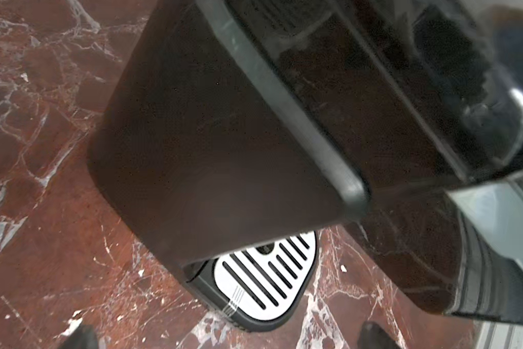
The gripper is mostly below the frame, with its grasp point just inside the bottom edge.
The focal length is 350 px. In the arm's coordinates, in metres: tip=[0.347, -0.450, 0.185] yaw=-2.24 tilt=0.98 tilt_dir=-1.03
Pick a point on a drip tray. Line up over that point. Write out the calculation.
Drip tray: at (251, 283)
Where the gripper would land: (109, 323)
Error right in the picture ≈ 0.096 m
Error up in the picture ≈ 0.025 m
Picture right, in the arm's axes = (cos(yaw), sin(yaw)) = (cos(-2.24), sin(-2.24)) = (-0.620, -0.784)
Picture up, in the arm's axes = (-sin(yaw), cos(yaw)) = (0.784, -0.620)
Move = error right × picture right + error up × picture up = 0.096 × (-0.620, -0.784) + 0.025 × (0.784, -0.620) = (-0.040, -0.091) m
Target = tip + move = (0.347, -0.450) + (-0.040, -0.091) = (0.307, -0.541) m
Distance to move = √((-0.040)² + (-0.091)²) = 0.099 m
Lined up already (within 0.02 m)? 0.099 ≥ 0.02, so no
